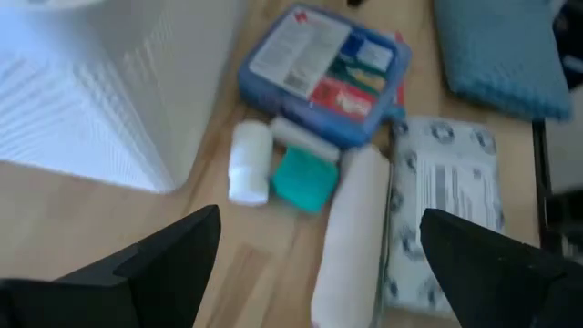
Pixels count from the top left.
What is the true 3D distance from the spot at pixel [193, 179] to the roll at [351, 238]?
A. 17 cm
B. 36 cm
A. 17 cm
Which has the lower depth value, the spot at pixel [476, 117] or the roll at [351, 238]?
A. the spot at pixel [476, 117]
B. the roll at [351, 238]
B. the roll at [351, 238]
distance from camera to the spot at pixel [138, 167]?
A. 23 cm
B. 210 cm
C. 100 cm
D. 48 cm
A. 23 cm
is the spot at pixel [325, 160] nearer to camera compared to the spot at pixel [440, 268]
A. No
B. Yes
A. No
How far would I have to move to get from the spot at pixel [476, 117] to the spot at pixel [347, 253] in a straight line?
A. 53 cm
B. 29 cm
B. 29 cm
Does the camera see the spot at pixel [422, 305] from a shorter distance than the spot at pixel [193, 179]?
A. Yes
B. No
A. Yes
